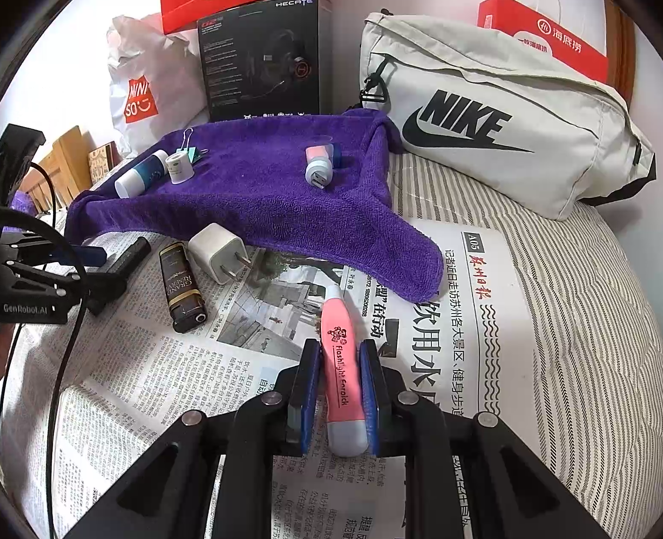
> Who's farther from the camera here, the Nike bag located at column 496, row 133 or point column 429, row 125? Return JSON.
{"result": "point column 429, row 125"}
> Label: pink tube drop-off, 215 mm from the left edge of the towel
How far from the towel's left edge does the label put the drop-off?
The label puts the drop-off 215 mm from the towel's left edge.
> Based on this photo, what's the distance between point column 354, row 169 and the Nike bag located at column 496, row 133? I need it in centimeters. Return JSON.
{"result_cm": 15.1}
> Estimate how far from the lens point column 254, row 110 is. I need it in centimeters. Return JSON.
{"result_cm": 37.3}
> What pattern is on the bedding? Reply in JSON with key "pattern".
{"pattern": "stripes"}
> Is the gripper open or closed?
Nearly closed, around a pink tube
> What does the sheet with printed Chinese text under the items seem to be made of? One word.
Paper
